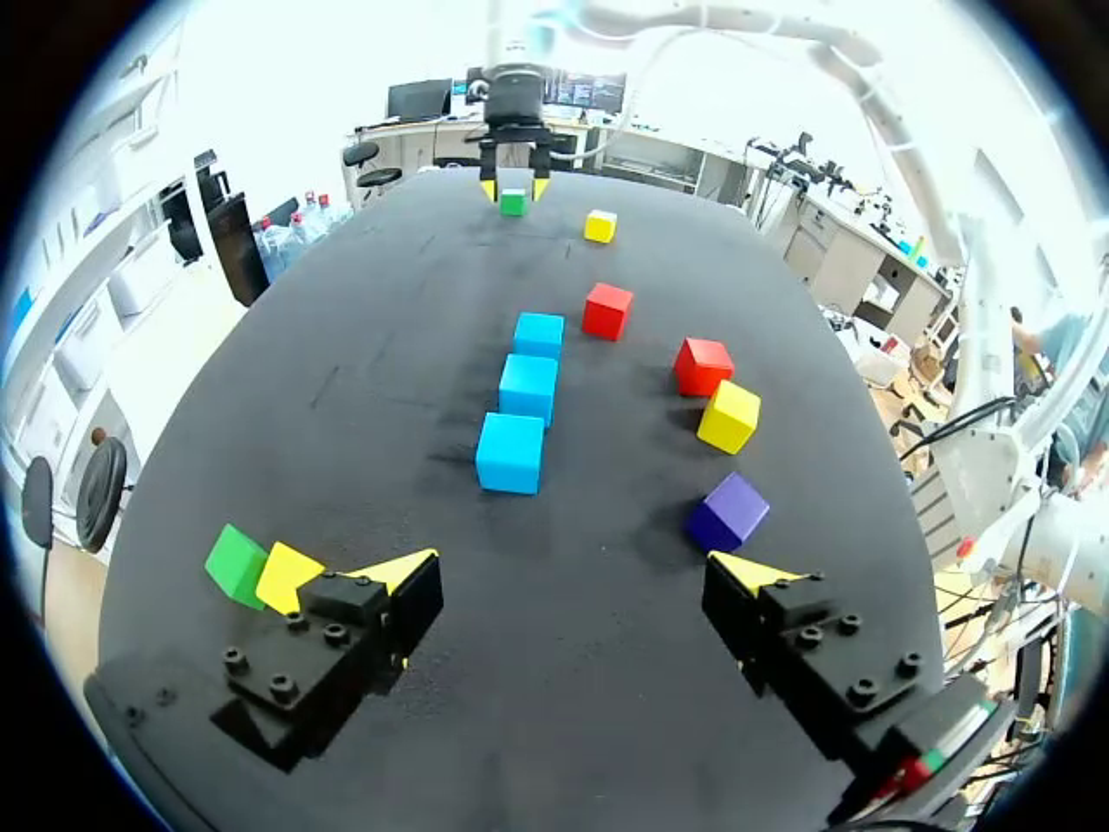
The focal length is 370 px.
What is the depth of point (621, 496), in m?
0.198
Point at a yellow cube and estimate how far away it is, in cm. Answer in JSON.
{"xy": [730, 420], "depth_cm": 20.7}
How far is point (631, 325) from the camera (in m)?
0.297
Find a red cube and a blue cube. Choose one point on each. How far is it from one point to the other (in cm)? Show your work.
Red cube: pixel (702, 364), depth ≈ 23.1 cm
Blue cube: pixel (510, 446), depth ≈ 17.5 cm
Offset across the image ≈ 12.7 cm
Depth offset = 23.1 − 17.5 = 5.6 cm
Straight-line distance = √(offset across the image² + depth offset²) = √(12.7² + 5.6²) = 13.9 cm
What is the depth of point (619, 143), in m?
2.106
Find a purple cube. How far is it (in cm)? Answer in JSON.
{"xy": [730, 515], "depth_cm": 16.4}
